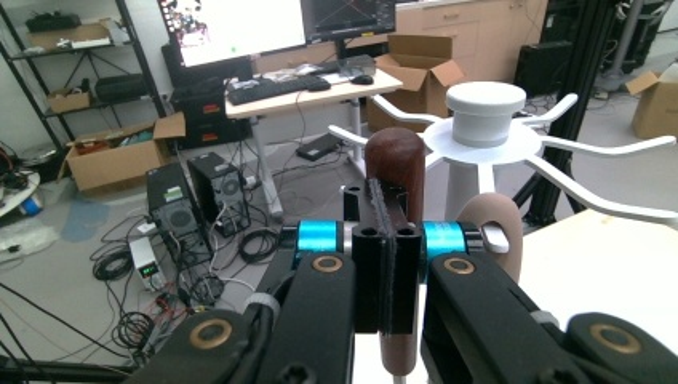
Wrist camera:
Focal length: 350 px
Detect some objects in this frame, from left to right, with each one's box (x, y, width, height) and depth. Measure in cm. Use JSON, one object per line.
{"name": "cardboard box", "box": [29, 24, 81, 27], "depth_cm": 227.2}
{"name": "cardboard box", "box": [46, 88, 45, 26], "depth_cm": 230.4}
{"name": "cardboard box", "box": [64, 114, 121, 78], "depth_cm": 210.8}
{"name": "white power supply", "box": [130, 237, 36, 54], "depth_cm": 142.4}
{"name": "black computer tower", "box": [147, 163, 66, 107], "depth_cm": 148.0}
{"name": "computer monitor", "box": [157, 0, 148, 67], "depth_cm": 147.6}
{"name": "black computer tower", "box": [187, 152, 64, 85], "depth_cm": 160.5}
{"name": "white desk", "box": [225, 70, 176, 149], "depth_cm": 162.4}
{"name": "black keyboard", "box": [227, 75, 104, 31], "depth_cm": 162.6}
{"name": "black computer mouse", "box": [350, 74, 24, 11], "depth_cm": 162.7}
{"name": "white desk", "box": [353, 210, 325, 174], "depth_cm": 61.3}
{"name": "cardboard box", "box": [366, 34, 98, 97], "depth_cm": 237.2}
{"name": "black computer tower", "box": [513, 42, 59, 56], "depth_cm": 291.1}

